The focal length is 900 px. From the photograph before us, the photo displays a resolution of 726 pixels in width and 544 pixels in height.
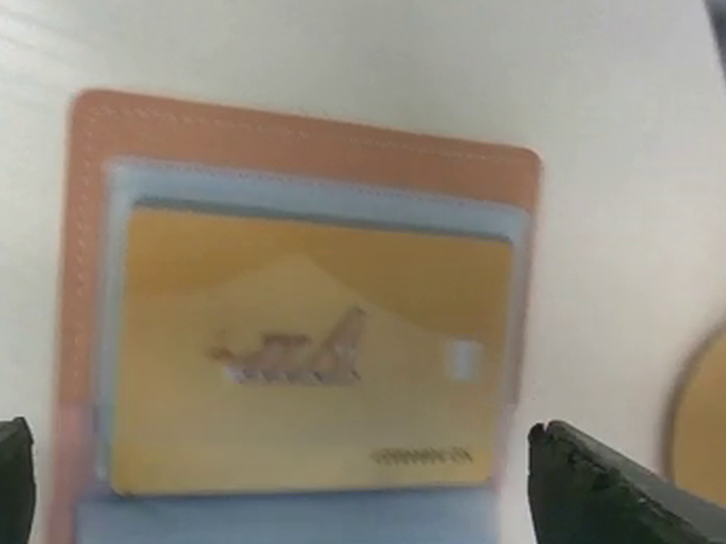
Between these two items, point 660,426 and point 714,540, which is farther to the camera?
point 660,426

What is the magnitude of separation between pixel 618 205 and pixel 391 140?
66 mm

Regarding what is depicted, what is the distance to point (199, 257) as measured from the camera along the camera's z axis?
0.17m

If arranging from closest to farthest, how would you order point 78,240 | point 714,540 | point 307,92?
point 714,540, point 78,240, point 307,92

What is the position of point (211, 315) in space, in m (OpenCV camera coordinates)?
(-0.029, 0.009, 0.172)

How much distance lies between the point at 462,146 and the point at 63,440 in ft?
0.35

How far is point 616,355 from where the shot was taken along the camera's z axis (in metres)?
0.23

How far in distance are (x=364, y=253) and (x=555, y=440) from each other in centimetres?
6.6

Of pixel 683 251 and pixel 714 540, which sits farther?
pixel 683 251

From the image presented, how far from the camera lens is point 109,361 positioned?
0.17 metres

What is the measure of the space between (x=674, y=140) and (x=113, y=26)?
142mm

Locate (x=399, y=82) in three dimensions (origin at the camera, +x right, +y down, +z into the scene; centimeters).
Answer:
(0.7, -4.0, 19.8)

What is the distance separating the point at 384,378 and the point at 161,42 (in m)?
0.08

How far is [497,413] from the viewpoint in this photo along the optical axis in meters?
0.21

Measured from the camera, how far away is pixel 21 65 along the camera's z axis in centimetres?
16.1

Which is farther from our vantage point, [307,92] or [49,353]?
[307,92]

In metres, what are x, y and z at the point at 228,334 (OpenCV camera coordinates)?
(-0.026, 0.012, 0.173)

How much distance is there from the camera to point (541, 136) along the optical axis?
21.7 centimetres

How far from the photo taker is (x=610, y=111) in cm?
22.6

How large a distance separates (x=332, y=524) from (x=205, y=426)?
38mm

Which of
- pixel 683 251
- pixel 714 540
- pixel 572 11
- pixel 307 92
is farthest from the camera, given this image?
pixel 683 251

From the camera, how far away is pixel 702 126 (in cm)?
24.0

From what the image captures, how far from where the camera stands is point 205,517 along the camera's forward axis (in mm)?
174
